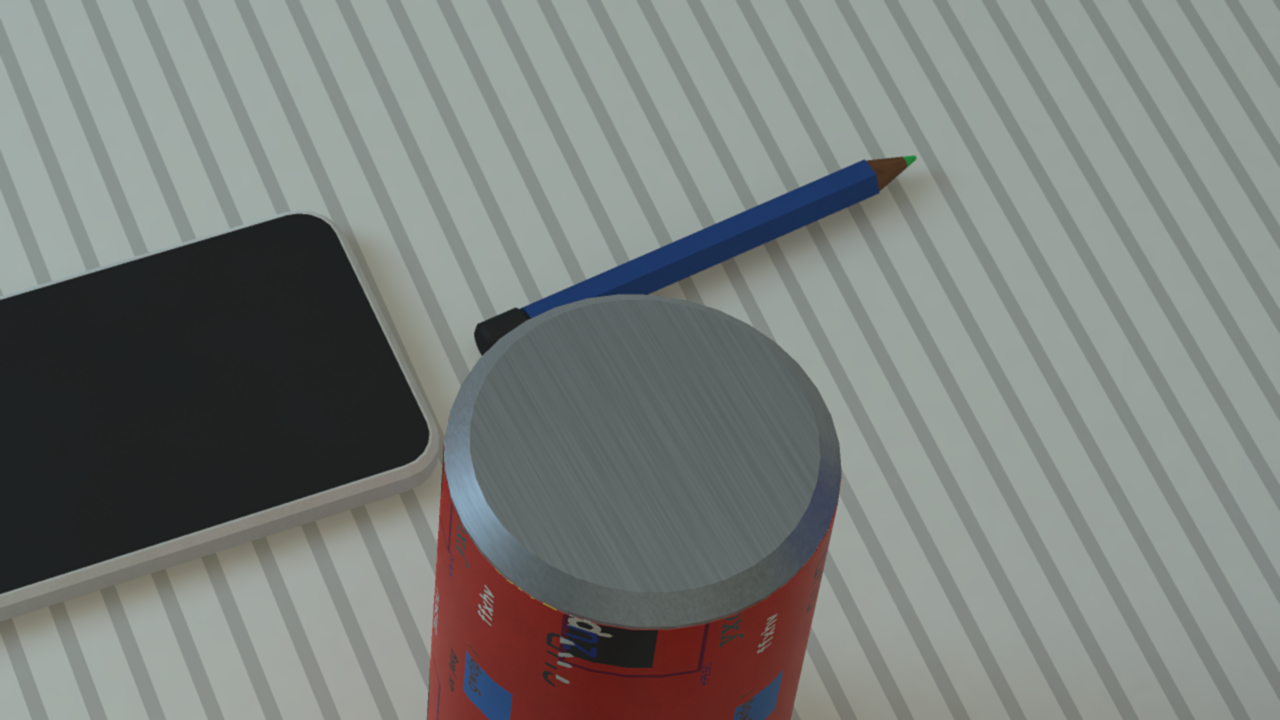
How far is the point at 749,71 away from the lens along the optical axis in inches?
32.82

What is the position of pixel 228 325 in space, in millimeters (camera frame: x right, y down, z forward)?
(-83, -7, 774)

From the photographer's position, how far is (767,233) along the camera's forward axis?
0.80 meters

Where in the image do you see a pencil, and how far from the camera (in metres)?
[713, 242], 0.795 metres

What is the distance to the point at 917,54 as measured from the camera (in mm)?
840

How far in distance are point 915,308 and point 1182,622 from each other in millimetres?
90

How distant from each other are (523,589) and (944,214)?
0.23m

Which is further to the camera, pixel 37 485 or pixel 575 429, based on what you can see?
pixel 37 485

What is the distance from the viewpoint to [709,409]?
63.3 cm

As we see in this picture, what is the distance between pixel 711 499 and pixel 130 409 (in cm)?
17.9

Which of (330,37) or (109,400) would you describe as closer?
(109,400)

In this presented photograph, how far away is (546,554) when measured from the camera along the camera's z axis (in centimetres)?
61.4

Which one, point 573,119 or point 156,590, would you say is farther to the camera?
point 573,119

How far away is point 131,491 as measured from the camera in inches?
29.52

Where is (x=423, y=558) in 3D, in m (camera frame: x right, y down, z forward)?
(-0.043, 0.039, 0.756)

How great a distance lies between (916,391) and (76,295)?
0.568 feet

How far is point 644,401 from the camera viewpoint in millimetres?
633

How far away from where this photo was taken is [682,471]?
62.6 centimetres
